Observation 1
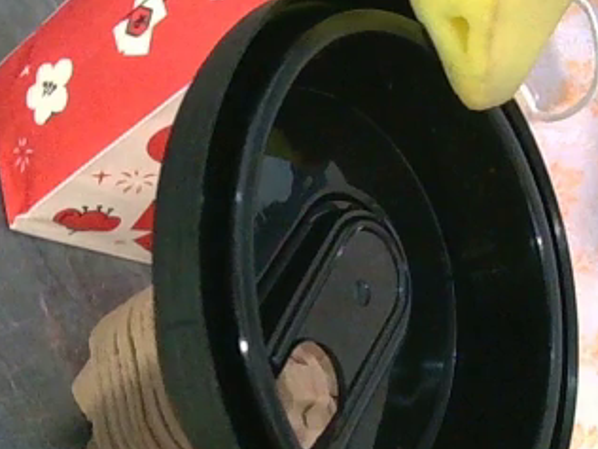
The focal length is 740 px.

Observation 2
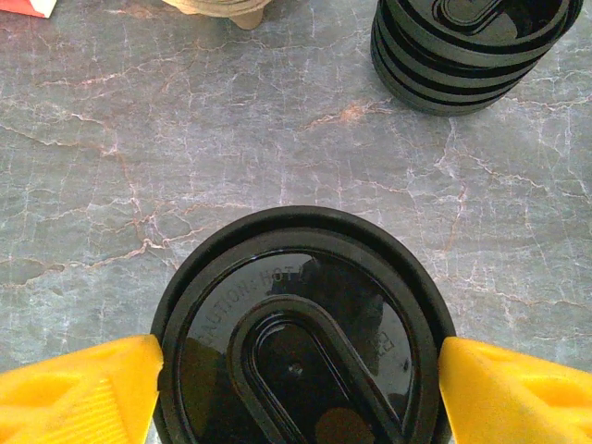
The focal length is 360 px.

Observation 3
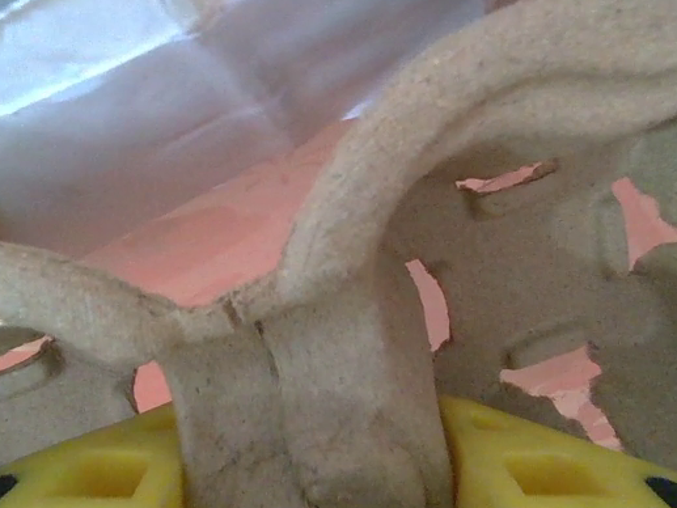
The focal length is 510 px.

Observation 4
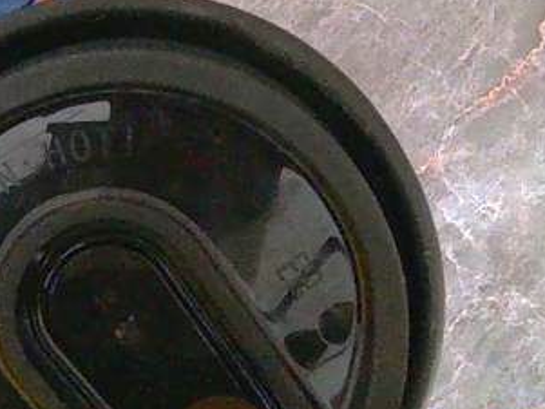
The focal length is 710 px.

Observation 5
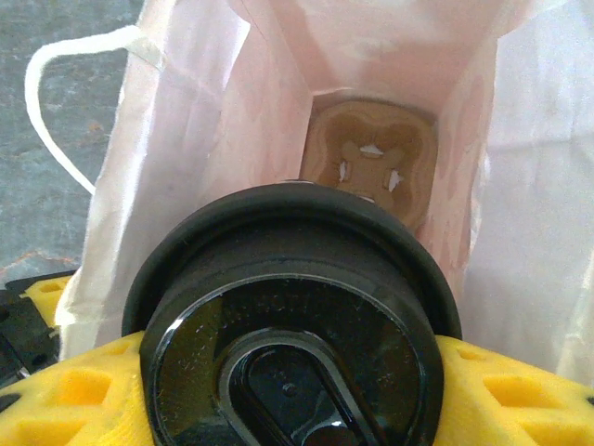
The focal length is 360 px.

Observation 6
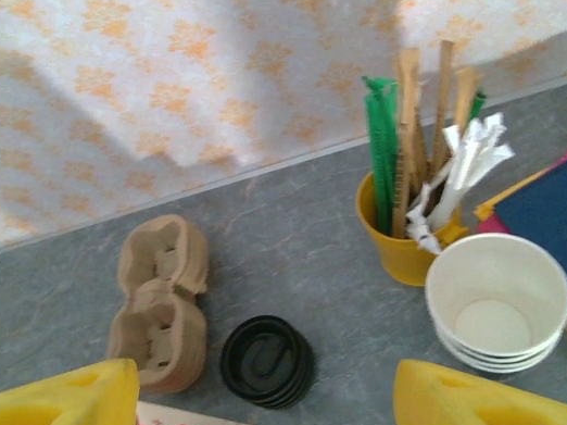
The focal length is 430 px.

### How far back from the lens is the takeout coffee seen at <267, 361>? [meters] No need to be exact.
The takeout coffee seen at <267, 361> sits about 0.44 metres away.

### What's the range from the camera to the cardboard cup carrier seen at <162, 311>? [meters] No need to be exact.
0.50 metres, roughly.

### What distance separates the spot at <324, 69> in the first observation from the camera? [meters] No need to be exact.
About 0.12 metres.

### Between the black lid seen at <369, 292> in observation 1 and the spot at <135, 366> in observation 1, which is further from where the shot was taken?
The spot at <135, 366> in observation 1 is deeper.

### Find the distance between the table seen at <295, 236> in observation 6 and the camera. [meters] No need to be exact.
It's about 0.57 metres away.

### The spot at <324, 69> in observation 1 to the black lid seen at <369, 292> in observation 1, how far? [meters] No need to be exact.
It's about 0.04 metres.

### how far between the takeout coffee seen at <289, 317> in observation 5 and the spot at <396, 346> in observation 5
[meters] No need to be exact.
Close to 0.02 metres.

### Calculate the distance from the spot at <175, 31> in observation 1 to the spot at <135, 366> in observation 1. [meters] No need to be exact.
About 0.16 metres, straight-line.

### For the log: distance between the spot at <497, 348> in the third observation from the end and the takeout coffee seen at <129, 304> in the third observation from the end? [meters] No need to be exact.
Straight line: 0.17 metres.

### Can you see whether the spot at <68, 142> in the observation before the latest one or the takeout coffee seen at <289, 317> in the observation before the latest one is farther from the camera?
The spot at <68, 142> in the observation before the latest one, it's more distant.

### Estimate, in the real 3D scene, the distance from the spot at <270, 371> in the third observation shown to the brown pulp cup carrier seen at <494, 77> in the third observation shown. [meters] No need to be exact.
Straight line: 0.04 metres.

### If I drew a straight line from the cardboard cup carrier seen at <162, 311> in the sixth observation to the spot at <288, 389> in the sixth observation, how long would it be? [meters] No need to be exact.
Looks like 0.18 metres.

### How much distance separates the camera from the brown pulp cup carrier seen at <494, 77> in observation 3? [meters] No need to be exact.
0.06 metres from the camera.

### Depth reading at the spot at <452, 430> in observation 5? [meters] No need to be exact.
0.08 metres from the camera.

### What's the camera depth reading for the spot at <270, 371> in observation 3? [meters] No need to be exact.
It's about 0.07 metres away.

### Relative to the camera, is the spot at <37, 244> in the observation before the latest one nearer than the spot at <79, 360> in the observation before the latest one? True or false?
false

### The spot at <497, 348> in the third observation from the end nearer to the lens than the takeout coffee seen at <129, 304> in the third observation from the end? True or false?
false

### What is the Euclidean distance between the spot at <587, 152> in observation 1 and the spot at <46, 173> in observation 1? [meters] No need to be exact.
Looks like 0.43 metres.

